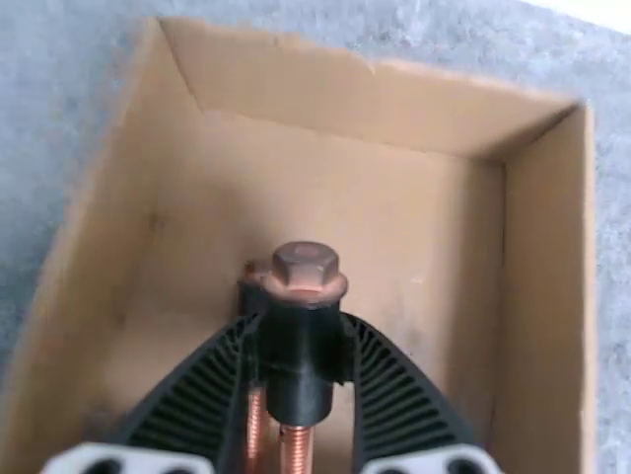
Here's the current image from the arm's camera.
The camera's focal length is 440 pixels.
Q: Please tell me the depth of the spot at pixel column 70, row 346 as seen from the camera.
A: 0.129 metres
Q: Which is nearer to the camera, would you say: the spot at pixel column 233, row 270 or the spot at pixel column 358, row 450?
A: the spot at pixel column 358, row 450
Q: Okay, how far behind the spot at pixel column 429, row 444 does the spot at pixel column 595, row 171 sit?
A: 0.129 metres
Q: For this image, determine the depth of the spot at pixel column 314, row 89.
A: 0.171 metres
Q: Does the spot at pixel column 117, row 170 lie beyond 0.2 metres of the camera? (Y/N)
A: N
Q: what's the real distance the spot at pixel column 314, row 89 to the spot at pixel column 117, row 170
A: 0.077 metres
